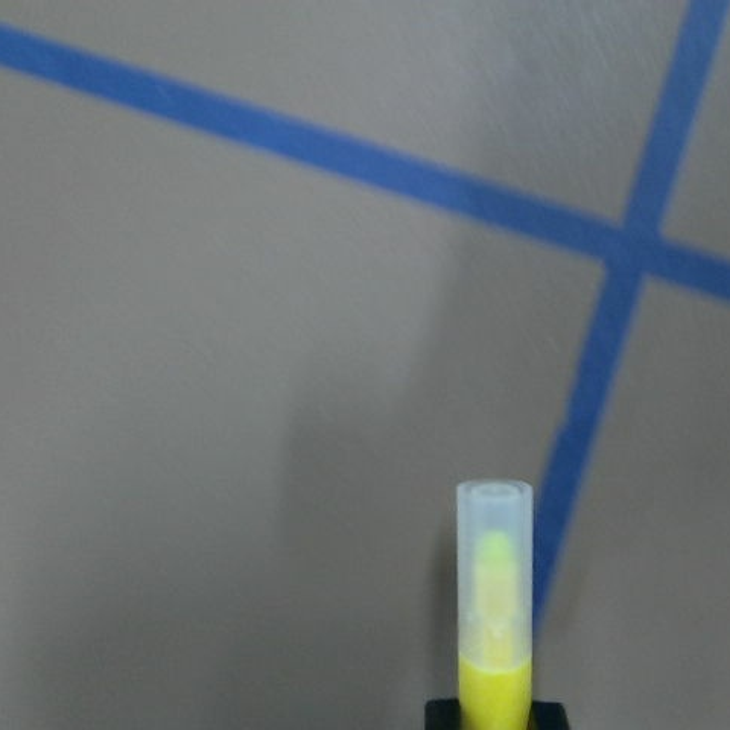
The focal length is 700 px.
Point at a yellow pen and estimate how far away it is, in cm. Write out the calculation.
Location: (493, 508)
Endpoints: (458, 605), (531, 605)
Span in the image = 531 - 458 = 73 px
True span ≈ 1.5 cm
Distance = focal length × true span / span in the image = 700 × 1.5 / 73 = 14.4 cm
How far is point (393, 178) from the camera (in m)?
0.196
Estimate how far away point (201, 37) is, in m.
0.196
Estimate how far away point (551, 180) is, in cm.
19.5
